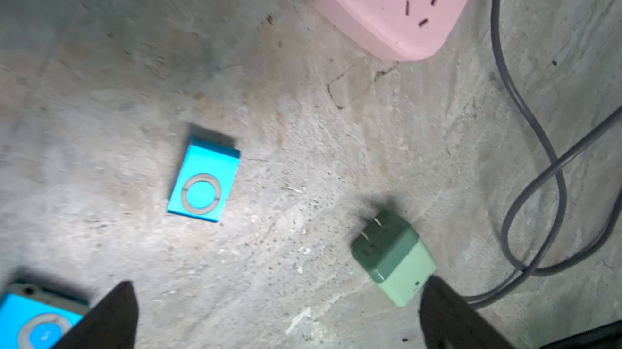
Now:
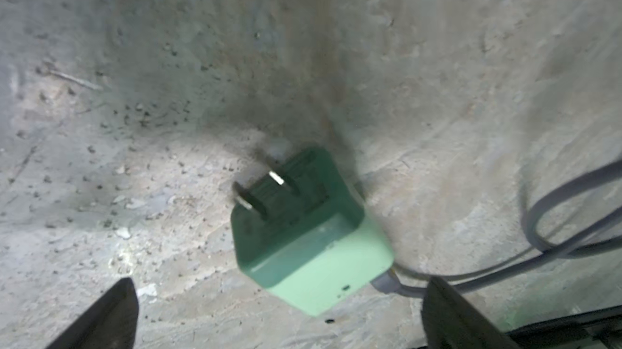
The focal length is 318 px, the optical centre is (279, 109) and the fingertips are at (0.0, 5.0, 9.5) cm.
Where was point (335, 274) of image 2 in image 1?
[411, 273]
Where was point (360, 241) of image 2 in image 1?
[420, 250]
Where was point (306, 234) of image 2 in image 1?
[396, 246]
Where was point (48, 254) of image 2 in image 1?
[265, 287]
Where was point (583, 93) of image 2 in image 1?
[503, 167]
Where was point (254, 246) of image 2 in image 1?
[372, 259]
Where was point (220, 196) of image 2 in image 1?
[344, 244]
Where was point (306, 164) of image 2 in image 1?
[386, 217]
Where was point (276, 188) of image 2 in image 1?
[376, 229]
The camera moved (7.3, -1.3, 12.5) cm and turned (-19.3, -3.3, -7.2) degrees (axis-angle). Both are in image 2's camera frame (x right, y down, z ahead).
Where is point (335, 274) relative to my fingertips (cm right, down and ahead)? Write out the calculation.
In image 1: (411, 273)
Lens distortion: small
With the camera's turn undone = (411, 273) rotated by (19.3, 3.3, 7.2) degrees = (403, 170)
Parallax in y = 170 − 274 = -104 px
Pixels from centre = 170 − 109 = 61 px
Depth = (focal length × move down − pixels from centre × move ahead) / parallax = (318 × (-1.3) − 61 × 12.5) / (-104) = (-413.4 − 762.5) / (-104) = -1175.9 / (-104) = 11.3 cm
Right of the camera ≈ 2.0 cm
Down from the camera ≈ 5.5 cm
From the fingertips = (right, down, depth) − fingertips = (2.0, 5.5, 11.3) − (0.0, 5.0, 9.5) = (2.0, 0.5, 1.8) cm
Between the fingers? maybe
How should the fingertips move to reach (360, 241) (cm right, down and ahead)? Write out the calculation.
In image 1: (420, 250)
Lens distortion: small, but non-square pixels can throw off triangulation
Depth by eye ≈ 9.8 cm
Right of the camera ≈ 2.5 cm
Down from the camera ≈ 3.9 cm
From the fingertips = (right, down, depth) − fingertips = (2.5, 3.9, 9.8) − (0.0, 5.0, 9.5) = (2.5, -1.1, 0.3) cm
Between the fingers? maybe
